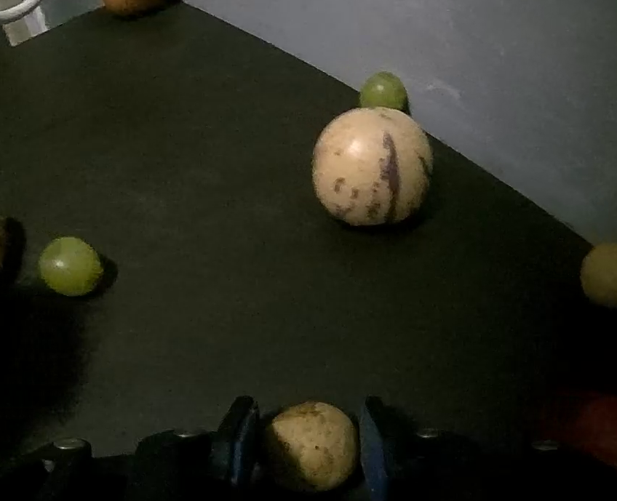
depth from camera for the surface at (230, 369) Close to 7.7 inches.
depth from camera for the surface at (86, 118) Close to 13.2 inches.
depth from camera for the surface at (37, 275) Close to 9.4 inches.
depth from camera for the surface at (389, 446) Close to 4.1 inches.
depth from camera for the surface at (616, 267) Close to 7.1 inches.
